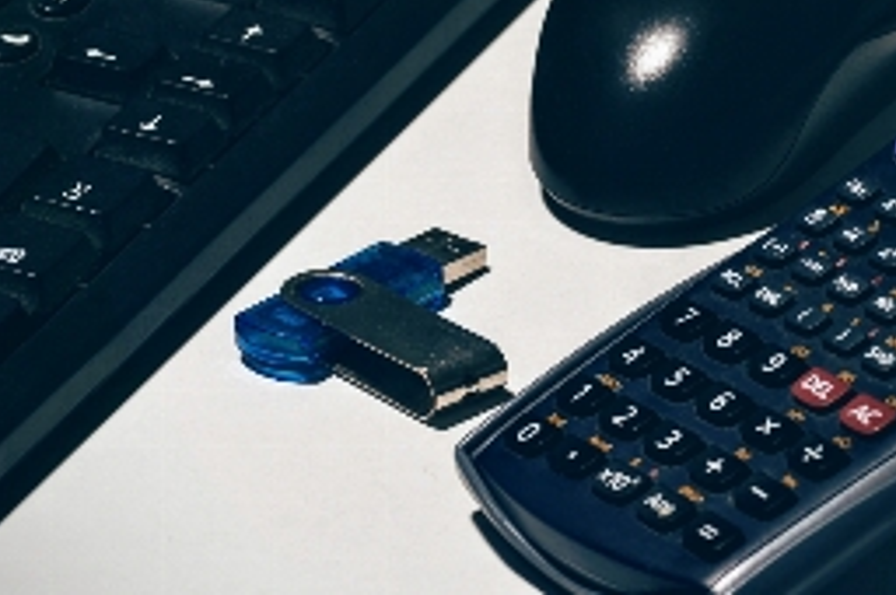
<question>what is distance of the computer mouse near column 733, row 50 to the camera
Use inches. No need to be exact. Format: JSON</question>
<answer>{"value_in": 26}</answer>
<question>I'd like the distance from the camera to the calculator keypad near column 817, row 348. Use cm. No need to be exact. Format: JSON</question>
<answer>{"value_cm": 60}</answer>
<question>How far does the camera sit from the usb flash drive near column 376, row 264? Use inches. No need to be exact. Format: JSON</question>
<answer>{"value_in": 26}</answer>
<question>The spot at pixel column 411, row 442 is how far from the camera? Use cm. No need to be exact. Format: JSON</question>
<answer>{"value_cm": 62}</answer>
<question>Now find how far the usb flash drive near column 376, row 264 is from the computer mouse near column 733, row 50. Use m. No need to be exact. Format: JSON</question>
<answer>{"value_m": 0.08}</answer>
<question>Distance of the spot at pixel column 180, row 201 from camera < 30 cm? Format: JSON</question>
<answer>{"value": false}</answer>
